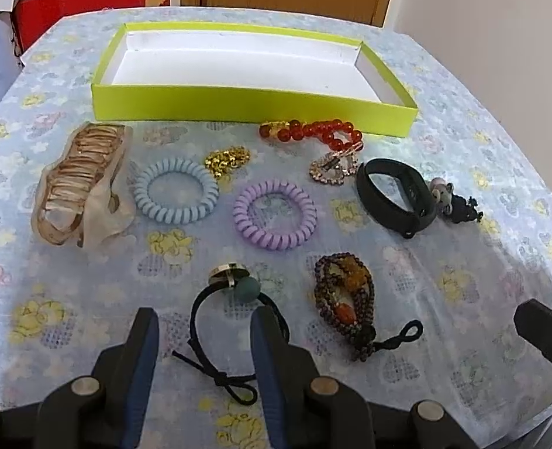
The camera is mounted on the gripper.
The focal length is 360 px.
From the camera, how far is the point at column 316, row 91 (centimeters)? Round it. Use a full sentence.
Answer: The camera is separated from the point at column 316, row 91 by 34 centimetres.
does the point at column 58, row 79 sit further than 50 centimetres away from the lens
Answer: no
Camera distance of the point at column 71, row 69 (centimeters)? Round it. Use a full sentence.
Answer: The depth of the point at column 71, row 69 is 31 centimetres.
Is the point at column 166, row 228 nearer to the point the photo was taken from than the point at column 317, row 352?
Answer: no
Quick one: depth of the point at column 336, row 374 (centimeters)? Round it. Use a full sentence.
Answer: The picture puts the point at column 336, row 374 at a depth of 17 centimetres.
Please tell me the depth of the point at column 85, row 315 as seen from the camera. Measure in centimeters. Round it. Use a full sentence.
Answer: The z-distance from the camera to the point at column 85, row 315 is 16 centimetres.
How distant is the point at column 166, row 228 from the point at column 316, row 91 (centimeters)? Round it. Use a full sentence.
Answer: The point at column 166, row 228 lies at a distance from the point at column 316, row 91 of about 22 centimetres.
